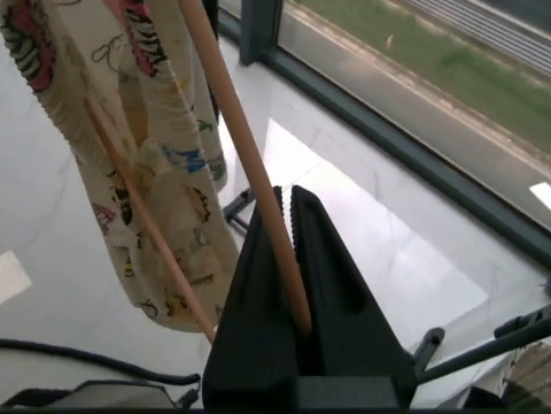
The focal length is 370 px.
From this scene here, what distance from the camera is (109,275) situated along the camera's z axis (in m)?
1.079

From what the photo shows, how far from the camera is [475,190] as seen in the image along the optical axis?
51.77 inches

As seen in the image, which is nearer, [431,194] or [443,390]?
[443,390]

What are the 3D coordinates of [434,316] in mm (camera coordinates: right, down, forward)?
(473, 327, 1122)

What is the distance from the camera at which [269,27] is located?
159.5 centimetres

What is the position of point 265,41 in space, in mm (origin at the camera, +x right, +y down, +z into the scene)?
(-42, -728, 1634)

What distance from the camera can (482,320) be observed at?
3.700 ft

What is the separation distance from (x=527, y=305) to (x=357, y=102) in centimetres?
91.1

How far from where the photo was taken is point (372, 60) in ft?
4.608

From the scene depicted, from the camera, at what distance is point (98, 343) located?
97.2 centimetres

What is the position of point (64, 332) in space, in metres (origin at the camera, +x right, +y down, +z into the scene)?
(-0.577, 0.345, 0.977)

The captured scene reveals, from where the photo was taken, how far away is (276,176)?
1351 mm

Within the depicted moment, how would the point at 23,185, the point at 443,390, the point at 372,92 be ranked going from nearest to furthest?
the point at 443,390 → the point at 23,185 → the point at 372,92

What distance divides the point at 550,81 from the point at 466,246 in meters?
0.535

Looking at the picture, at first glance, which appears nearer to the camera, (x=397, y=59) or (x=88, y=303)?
(x=88, y=303)

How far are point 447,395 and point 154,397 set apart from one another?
2.569 ft

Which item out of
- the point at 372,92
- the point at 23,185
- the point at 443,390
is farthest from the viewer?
the point at 372,92

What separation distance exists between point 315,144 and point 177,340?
33.82 inches

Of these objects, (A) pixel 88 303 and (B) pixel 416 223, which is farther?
(B) pixel 416 223

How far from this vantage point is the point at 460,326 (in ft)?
3.654

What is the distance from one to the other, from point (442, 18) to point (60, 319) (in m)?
1.437

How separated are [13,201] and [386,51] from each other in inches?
54.96

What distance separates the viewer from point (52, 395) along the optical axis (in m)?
0.692
